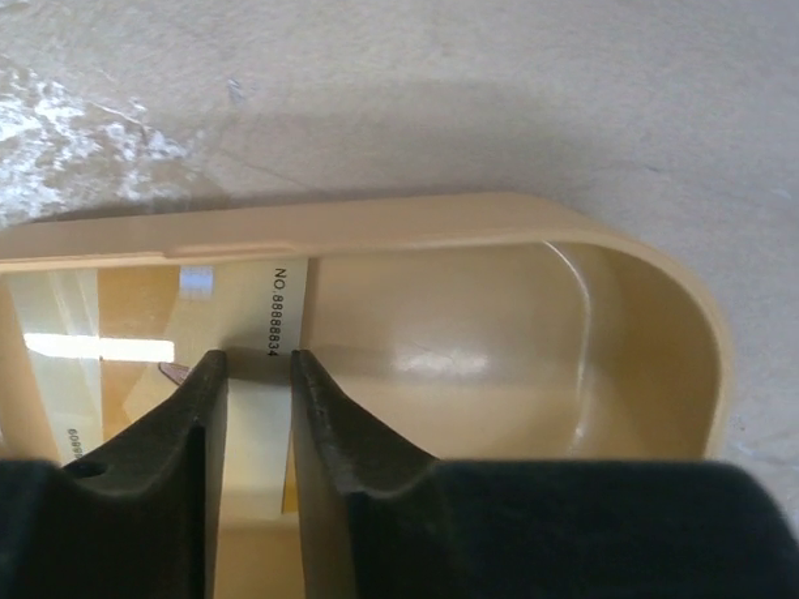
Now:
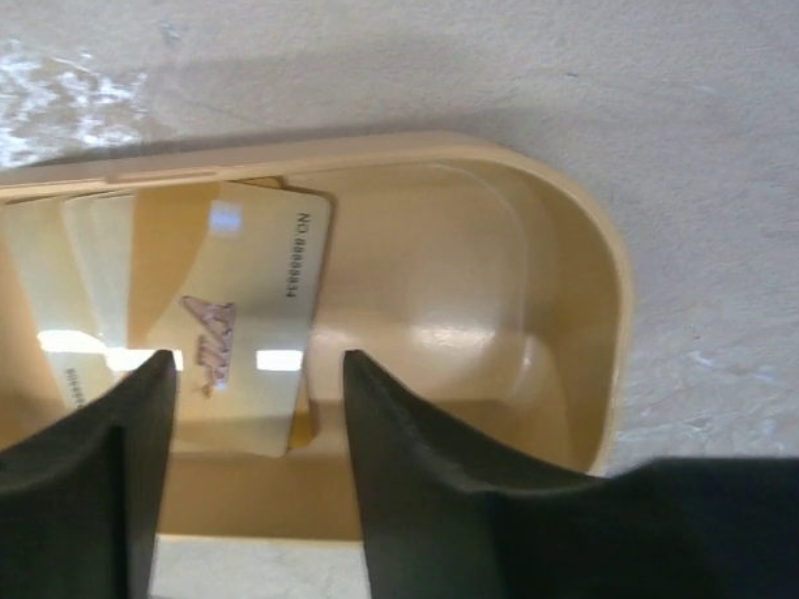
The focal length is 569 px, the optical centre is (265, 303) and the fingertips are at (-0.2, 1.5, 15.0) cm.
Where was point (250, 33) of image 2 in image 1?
[324, 100]
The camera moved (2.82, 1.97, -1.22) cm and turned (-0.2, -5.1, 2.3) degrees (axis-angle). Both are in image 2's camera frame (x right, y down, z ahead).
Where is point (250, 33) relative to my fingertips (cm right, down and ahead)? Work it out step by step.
Same point in image 1: (324, 100)
Lens distortion: small
Without the rotation = (324, 100) rotated by (0.2, 5.1, -2.3) degrees = (367, 92)
Disparity in x = 367 - 250 = 117 px
Pixels from centre = 367 - 265 = 102 px
Depth = (focal length * move right - pixels from centre * move ahead) / disparity = (569 * 2.82 - 102 * (-1.22)) / 117 = (1604.58 - (-124.44)) / 117 = 1729.02 / 117 = 14.8 cm
Right of the camera = (x - centre x) * depth / focal length = (250 - 265) * 14.8 / 569 = -0.4 cm
Down from the camera = (y - centre y) * depth / focal length = (33 - 303) * 14.8 / 569 = -7.0 cm
From the fingertips = (right, down, depth) - fingertips = (-0.4, -7.0, 14.8) - (-0.2, 1.5, 15.0) = (-0.2, -8.5, -0.2) cm
Between the fingers? no
